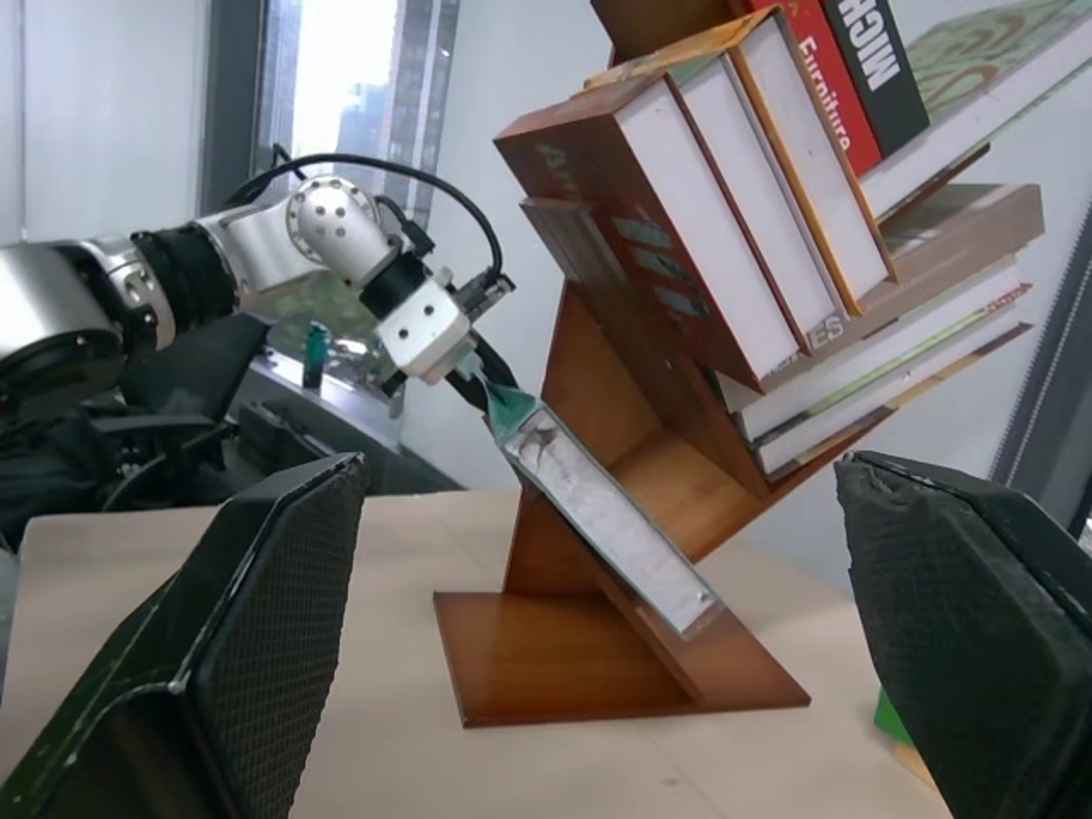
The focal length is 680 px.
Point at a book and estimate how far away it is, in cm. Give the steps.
Pixel: (601, 521)
Opposite edges: (486, 386), (703, 625)
Size in the image = sqrt((703 - 486)^2 + (625 - 386)^2) = 323 px
Actual size ≈ 19.0 cm
Depth = focal length * actual size / size in the image = 680 * 19.0 / 323 = 40.0 cm
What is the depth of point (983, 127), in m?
0.364
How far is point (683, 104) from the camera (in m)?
0.285
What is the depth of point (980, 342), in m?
0.433
